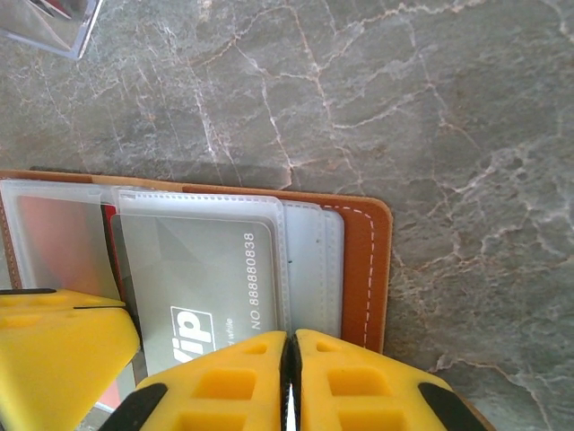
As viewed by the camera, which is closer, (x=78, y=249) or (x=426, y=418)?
(x=426, y=418)

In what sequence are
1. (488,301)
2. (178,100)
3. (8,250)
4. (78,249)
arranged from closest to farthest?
(488,301), (178,100), (78,249), (8,250)

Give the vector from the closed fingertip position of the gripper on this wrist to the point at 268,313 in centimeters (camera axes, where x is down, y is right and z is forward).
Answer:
(-0.8, -0.6, 0.1)

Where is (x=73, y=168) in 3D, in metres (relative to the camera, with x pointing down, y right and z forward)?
(-0.016, -0.081, 0.130)

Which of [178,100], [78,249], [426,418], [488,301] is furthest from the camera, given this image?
[78,249]

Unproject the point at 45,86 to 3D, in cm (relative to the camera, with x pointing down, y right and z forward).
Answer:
(-4.6, -8.9, 12.6)

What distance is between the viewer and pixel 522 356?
7.5 cm

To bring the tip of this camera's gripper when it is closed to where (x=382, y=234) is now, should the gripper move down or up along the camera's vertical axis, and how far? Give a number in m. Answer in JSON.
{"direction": "up", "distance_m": 0.030}

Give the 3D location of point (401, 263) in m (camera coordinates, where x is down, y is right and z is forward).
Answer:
(0.012, 0.026, 0.082)

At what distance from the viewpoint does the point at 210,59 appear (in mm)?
93

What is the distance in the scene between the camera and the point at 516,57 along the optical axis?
0.064 metres

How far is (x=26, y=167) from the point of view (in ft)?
0.470

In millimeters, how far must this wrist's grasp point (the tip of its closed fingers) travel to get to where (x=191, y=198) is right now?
48

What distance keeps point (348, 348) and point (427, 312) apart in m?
0.021

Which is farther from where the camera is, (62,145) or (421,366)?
(62,145)

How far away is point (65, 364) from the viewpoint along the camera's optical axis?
0.092 metres

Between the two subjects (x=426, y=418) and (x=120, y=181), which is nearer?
(x=426, y=418)

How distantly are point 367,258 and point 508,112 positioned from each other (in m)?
0.042

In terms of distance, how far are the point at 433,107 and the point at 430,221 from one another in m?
0.024

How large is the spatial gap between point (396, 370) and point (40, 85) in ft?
0.489

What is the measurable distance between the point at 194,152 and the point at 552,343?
98 mm

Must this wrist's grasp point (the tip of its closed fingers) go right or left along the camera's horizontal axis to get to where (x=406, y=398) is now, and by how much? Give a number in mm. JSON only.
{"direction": "right", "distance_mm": 19}

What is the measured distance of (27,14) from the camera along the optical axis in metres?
0.122

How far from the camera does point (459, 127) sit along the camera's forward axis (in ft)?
0.231

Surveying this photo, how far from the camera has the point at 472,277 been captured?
0.076m

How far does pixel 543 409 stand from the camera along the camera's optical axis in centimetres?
7.5

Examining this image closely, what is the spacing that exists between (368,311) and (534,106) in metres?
0.056
